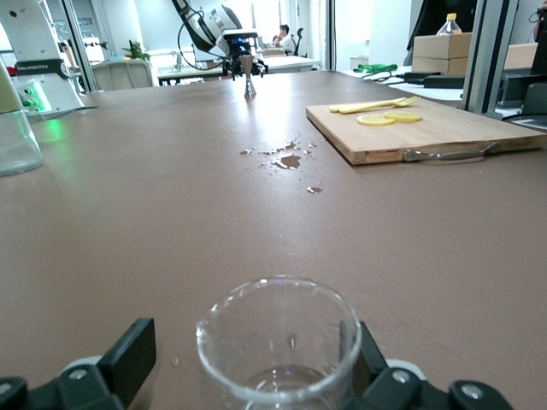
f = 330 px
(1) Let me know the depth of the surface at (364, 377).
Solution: 4.7 inches
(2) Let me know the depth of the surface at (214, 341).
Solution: 6.6 inches
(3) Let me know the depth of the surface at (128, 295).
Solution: 8.2 inches
